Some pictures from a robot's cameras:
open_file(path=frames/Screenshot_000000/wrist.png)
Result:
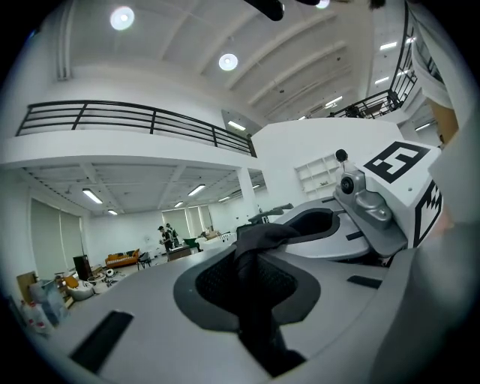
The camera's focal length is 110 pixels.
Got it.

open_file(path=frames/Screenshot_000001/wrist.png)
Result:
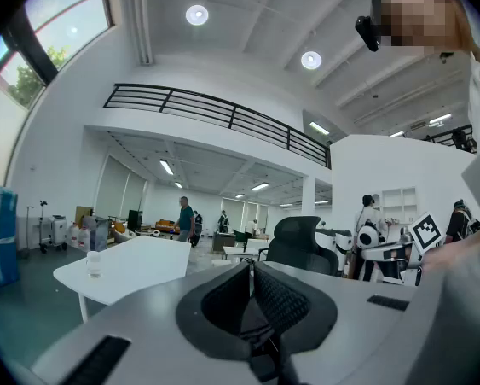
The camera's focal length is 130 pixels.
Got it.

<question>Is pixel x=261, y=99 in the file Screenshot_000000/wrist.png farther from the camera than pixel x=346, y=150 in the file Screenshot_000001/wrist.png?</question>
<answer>Yep</answer>
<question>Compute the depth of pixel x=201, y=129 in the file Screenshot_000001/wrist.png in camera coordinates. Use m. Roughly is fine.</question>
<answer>2.2 meters</answer>
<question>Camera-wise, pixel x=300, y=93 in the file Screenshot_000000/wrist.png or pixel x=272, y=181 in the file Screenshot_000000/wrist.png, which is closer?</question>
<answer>Pixel x=272, y=181 in the file Screenshot_000000/wrist.png</answer>
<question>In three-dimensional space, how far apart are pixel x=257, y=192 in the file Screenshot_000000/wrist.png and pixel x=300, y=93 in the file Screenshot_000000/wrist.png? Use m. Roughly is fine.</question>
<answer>5.5 meters</answer>
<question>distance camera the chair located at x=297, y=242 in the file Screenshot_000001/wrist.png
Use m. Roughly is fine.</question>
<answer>0.6 meters</answer>
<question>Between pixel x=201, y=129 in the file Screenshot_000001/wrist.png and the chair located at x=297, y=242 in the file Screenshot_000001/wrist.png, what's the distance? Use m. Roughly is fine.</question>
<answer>2.4 meters</answer>
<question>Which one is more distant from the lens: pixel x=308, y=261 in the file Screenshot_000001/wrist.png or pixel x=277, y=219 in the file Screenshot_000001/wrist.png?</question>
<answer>Pixel x=277, y=219 in the file Screenshot_000001/wrist.png</answer>
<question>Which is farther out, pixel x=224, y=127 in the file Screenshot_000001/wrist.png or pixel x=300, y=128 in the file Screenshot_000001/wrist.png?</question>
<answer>Pixel x=300, y=128 in the file Screenshot_000001/wrist.png</answer>
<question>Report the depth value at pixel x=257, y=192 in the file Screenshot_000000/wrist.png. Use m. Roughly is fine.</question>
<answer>5.9 meters</answer>
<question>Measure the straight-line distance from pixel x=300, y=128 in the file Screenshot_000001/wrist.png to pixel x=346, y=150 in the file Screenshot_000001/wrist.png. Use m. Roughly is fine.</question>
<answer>1.5 meters</answer>
